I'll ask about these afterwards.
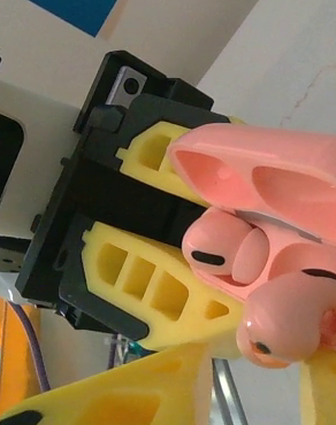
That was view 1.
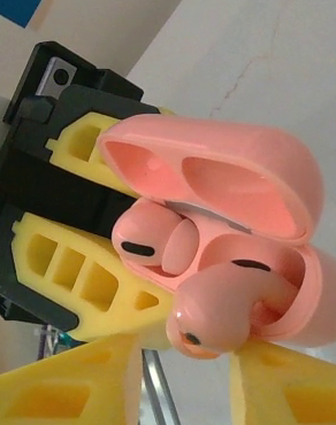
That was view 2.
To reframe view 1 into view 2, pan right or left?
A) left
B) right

B

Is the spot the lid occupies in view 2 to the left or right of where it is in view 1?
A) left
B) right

A

